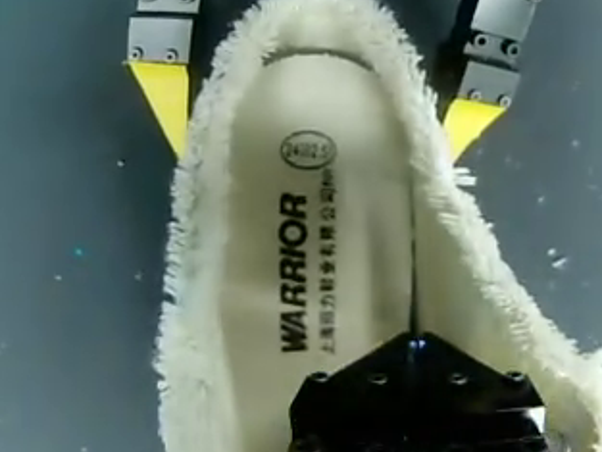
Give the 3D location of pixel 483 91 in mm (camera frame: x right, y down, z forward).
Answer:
(57, -43, 115)

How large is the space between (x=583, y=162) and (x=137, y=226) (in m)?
0.20

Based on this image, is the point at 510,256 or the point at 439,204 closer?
the point at 439,204

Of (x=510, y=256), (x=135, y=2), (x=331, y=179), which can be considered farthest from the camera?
(x=510, y=256)

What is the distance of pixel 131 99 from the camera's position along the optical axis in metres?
0.14

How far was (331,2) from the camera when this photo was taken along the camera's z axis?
10.2 centimetres

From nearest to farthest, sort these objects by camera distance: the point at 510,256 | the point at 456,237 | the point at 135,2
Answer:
1. the point at 456,237
2. the point at 135,2
3. the point at 510,256

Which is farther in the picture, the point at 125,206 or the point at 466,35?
the point at 125,206

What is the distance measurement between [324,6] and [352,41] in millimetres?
13

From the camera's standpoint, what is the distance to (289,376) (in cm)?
11.7

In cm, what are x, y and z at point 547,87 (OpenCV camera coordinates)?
(11.4, -6.6, 15.9)

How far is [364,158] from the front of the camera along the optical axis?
11.6 centimetres

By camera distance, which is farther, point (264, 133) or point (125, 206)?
point (125, 206)

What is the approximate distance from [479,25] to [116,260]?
15.1cm

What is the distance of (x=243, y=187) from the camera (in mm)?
116

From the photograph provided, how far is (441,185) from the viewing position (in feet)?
0.33

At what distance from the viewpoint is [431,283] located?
0.352 feet

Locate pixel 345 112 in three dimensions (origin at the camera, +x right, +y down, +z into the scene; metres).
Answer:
(0.012, -0.033, 0.115)

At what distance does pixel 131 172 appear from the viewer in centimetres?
14.5

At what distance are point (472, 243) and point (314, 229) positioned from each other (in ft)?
0.15

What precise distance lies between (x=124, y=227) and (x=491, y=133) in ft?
0.51

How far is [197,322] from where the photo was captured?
10.4 cm

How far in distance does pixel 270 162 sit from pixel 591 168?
0.524 feet
